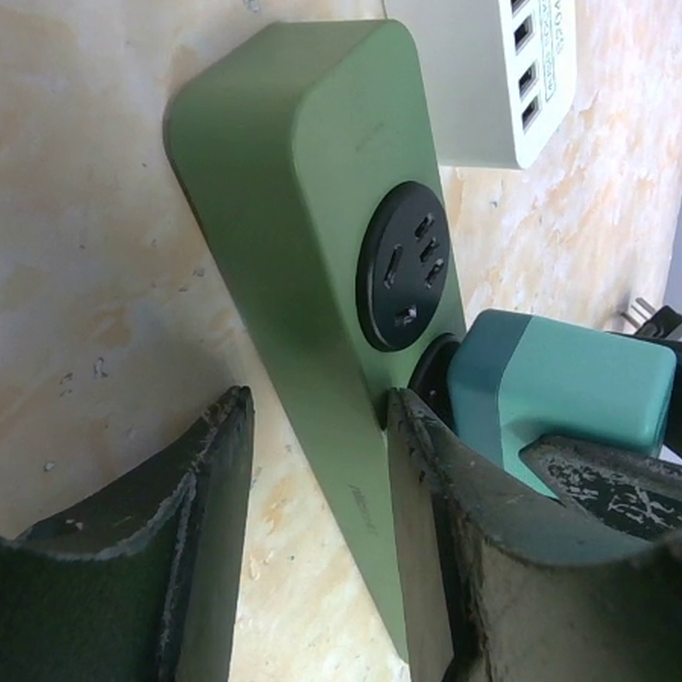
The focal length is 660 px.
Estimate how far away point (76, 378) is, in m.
0.117
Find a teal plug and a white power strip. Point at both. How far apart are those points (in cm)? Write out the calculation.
Teal plug: pixel (550, 377), depth ≈ 14.4 cm
White power strip: pixel (483, 5), depth ≈ 15.2 cm
Offset in the image plane ≈ 8.7 cm
Depth offset = 15.2 − 14.4 = 0.8 cm
Straight-line distance = √(offset in the image plane² + depth offset²) = √(8.7² + 0.8²) = 8.7 cm
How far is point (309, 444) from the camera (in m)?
0.173
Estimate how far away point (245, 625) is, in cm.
17.4
